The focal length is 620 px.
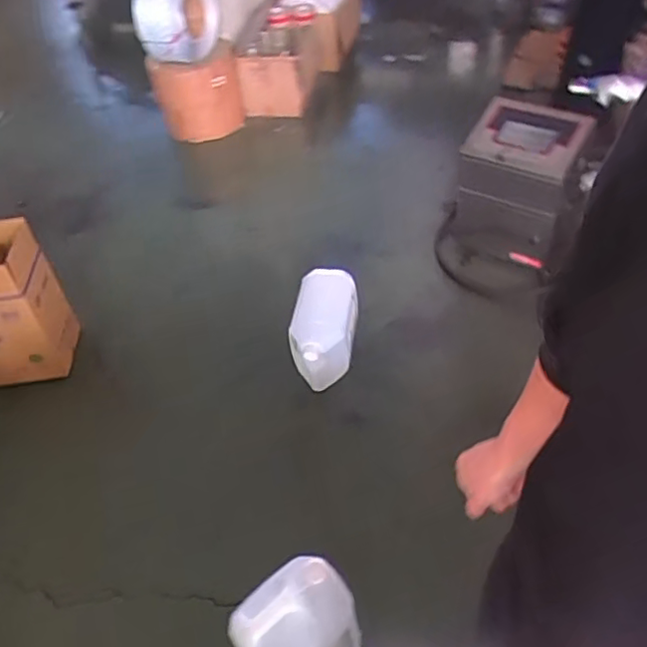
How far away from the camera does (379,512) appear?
1.797 meters

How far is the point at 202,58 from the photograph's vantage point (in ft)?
8.472

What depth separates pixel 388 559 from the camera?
1.807m

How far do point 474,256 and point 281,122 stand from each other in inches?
46.28

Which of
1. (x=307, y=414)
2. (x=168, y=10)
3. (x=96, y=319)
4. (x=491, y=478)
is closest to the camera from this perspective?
(x=491, y=478)

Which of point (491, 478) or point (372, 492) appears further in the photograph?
point (372, 492)

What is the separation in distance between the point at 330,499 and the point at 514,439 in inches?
45.86

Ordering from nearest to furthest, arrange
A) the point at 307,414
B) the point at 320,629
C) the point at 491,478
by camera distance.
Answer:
the point at 491,478 → the point at 320,629 → the point at 307,414

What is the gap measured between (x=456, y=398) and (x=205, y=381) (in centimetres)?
97.0

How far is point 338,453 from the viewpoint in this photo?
1.752 metres

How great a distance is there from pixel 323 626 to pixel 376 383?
31.42 inches

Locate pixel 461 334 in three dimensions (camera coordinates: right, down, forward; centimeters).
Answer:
(42.6, 3.5, 191.6)

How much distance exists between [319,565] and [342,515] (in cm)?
60.2

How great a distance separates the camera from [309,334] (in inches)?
68.89

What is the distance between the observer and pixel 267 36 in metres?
2.702

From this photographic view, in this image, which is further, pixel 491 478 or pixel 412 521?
pixel 412 521

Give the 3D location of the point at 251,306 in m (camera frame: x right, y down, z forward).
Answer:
(-0.268, -0.065, 2.306)

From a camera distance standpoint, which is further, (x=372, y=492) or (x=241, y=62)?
(x=241, y=62)

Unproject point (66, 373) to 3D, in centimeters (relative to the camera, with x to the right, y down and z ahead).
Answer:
(-79.2, 15.5, 191.0)

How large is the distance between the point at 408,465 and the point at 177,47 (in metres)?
1.841

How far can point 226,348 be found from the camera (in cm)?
231.0

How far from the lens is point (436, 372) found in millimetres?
1840

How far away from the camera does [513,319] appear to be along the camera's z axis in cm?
191.1
